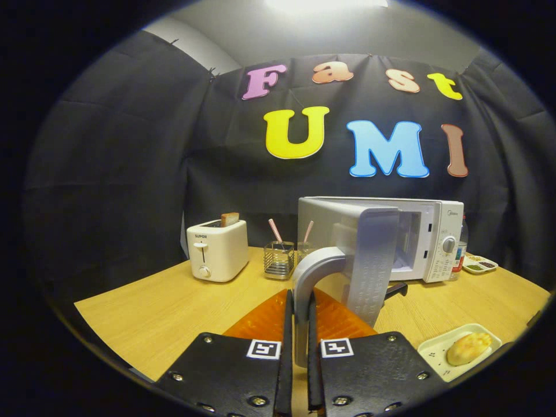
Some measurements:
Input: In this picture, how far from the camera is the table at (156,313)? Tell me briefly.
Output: The table at (156,313) sits 26.2 centimeters from the camera.
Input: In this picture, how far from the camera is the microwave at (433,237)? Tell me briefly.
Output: The microwave at (433,237) sits 33.6 centimeters from the camera.
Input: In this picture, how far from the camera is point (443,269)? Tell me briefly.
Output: Point (443,269) sits 31.1 centimeters from the camera.
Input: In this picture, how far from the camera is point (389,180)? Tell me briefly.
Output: Point (389,180) sits 66.0 centimeters from the camera.
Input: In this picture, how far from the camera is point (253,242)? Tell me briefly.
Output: Point (253,242) sits 85.4 centimeters from the camera.
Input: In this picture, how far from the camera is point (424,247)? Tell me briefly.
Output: Point (424,247) sits 35.2 centimeters from the camera.
